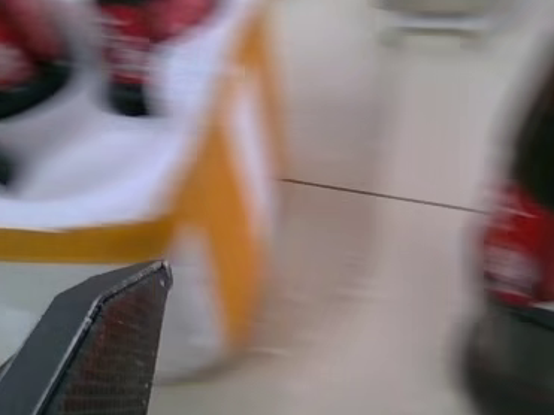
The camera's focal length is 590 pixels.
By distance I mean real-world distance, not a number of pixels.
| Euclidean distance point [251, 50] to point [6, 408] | 22.7 centimetres |
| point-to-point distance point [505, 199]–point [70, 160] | 16.3 centimetres |
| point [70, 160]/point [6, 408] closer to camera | point [6, 408] |
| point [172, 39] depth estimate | 24.3 centimetres |
